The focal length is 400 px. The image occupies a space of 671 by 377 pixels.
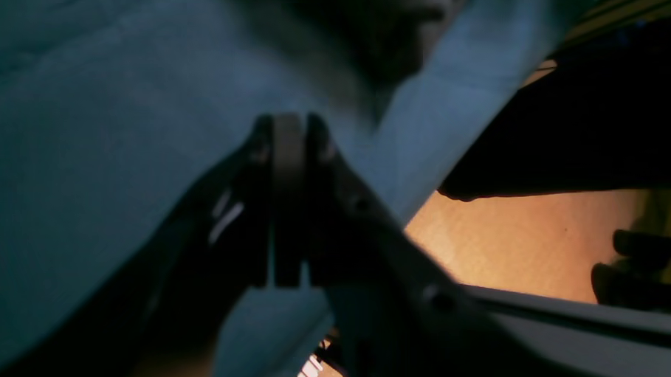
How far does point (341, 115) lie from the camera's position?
0.22m

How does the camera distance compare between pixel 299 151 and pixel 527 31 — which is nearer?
pixel 299 151

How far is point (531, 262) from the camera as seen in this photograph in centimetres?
150.8

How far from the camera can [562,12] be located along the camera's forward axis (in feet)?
1.09

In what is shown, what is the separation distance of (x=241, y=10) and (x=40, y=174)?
12.0 centimetres

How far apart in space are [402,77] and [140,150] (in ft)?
0.50

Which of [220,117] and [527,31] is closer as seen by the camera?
[220,117]

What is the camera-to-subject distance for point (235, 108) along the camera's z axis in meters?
0.19

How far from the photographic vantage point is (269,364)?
19.3cm

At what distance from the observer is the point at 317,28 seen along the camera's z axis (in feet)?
0.71

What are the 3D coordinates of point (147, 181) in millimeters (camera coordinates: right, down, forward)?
(-83, -3, 168)

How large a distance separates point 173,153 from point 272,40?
0.257 ft

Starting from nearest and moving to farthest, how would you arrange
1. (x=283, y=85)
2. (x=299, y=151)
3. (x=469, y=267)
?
(x=299, y=151) < (x=283, y=85) < (x=469, y=267)

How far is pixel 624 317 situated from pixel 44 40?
295 millimetres

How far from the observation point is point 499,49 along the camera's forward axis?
291 mm

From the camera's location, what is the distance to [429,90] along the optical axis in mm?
256

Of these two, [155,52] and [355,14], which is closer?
[155,52]

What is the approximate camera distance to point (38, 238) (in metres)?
0.15

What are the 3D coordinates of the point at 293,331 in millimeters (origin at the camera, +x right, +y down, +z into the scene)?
(-22, 71, 200)

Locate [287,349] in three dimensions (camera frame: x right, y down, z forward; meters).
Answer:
(-0.024, 0.079, 0.199)

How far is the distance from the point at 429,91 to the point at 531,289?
4.739ft

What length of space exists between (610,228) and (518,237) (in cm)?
57.5

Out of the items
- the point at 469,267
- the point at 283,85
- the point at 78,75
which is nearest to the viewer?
the point at 78,75
